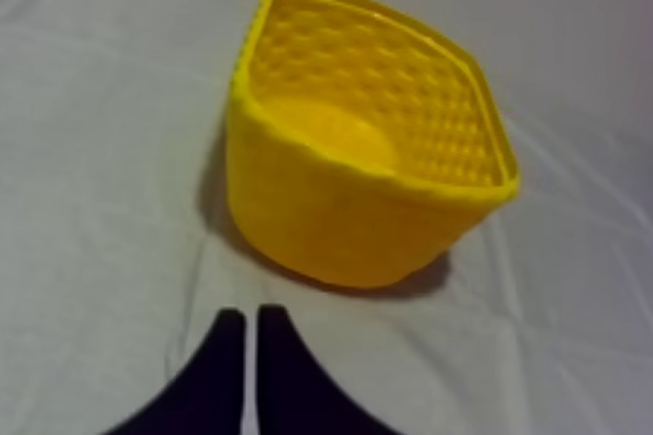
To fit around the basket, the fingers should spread 15.9 cm.
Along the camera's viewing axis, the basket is 28.2 cm out.
